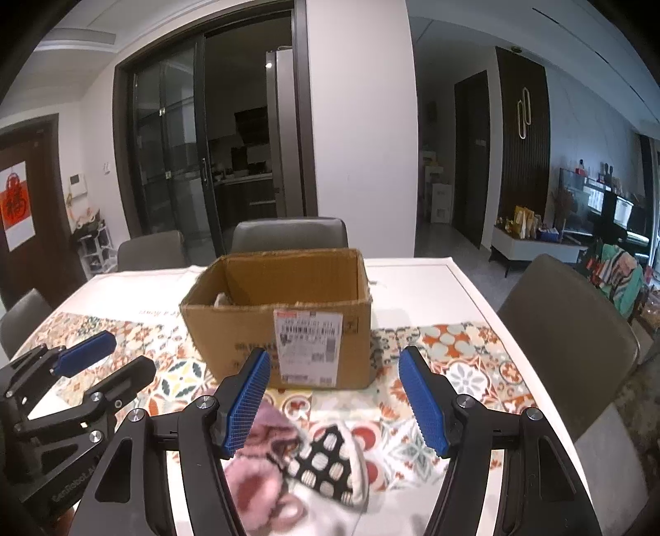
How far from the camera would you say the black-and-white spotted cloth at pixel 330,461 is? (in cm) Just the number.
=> 20.6
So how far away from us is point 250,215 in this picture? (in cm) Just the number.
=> 331.9
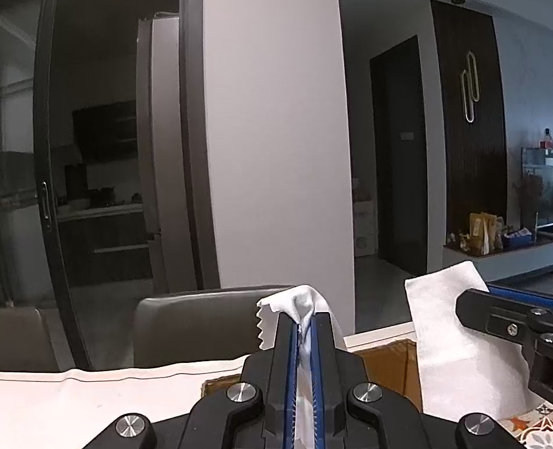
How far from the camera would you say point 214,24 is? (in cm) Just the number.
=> 127.7
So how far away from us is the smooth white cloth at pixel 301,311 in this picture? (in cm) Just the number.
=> 13.3
